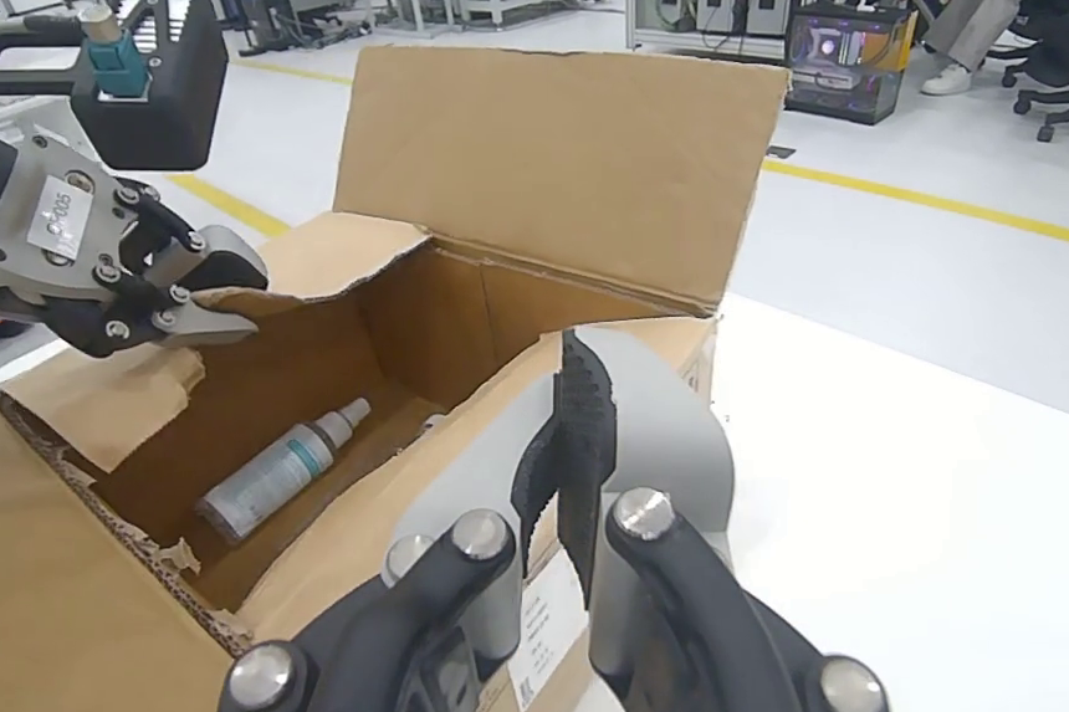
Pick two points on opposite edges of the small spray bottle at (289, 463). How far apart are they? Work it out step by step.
Physical span ≈ 12.7 cm
Edge pixels: (214, 526), (365, 400)
Span in the image = √((365 - 214)² + (526 - 400)²) = 197 px
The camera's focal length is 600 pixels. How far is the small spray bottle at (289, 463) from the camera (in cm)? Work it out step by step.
Distance from the camera = focal length × physical span / span in the image = 600 × 12.7 / 197 = 38.7 cm
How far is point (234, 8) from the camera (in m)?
5.33
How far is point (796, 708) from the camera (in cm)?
6.3
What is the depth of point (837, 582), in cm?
35.0
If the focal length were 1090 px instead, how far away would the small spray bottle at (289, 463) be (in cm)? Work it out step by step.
Distance from the camera = focal length × physical span / span in the image = 1090 × 12.7 / 197 = 70.3 cm
